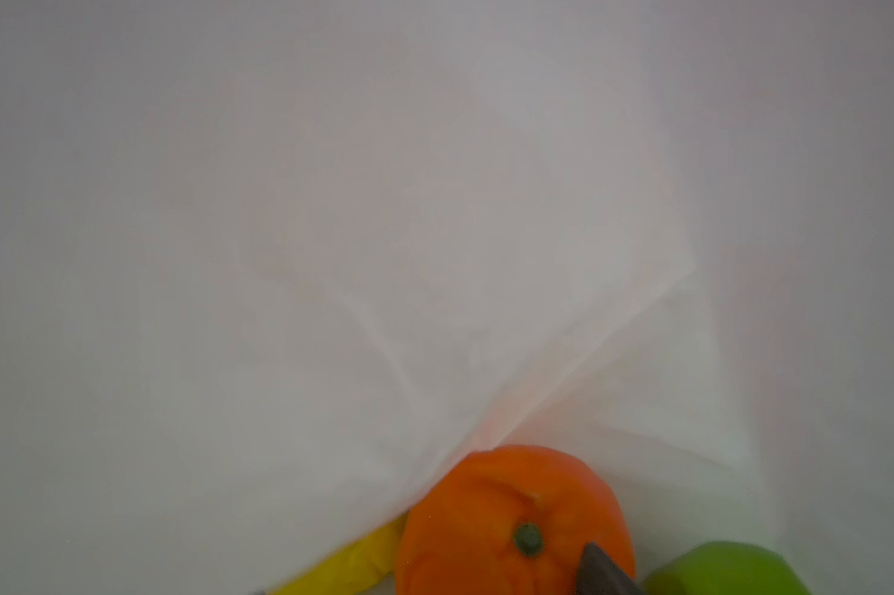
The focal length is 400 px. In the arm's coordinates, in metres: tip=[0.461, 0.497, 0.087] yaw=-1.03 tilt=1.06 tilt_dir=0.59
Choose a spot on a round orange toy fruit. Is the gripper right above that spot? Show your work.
Round orange toy fruit: pixel (490, 556)
Going straight down, the gripper lands at: (417, 575)
Error right in the image ≈ 0.019 m
Error up in the image ≈ 0.004 m
Image right, in the arm's axes = (cos(yaw), sin(yaw)) = (cos(-1.03), sin(-1.03)) = (0.515, -0.857)
Image up, in the arm's axes = (-sin(yaw), cos(yaw)) = (0.857, 0.515)
Move = error right · image right + error up · image up = 0.019 · (0.515, -0.857) + 0.004 · (0.857, 0.515) = (0.013, -0.014) m
New position = tip + move = (0.461, 0.497) + (0.013, -0.014) = (0.474, 0.483) m
Distance to move = √(0.013² + (-0.014)²) = 0.019 m
Lined up (within 0.02 m)? 0.019 < 0.02, so yes
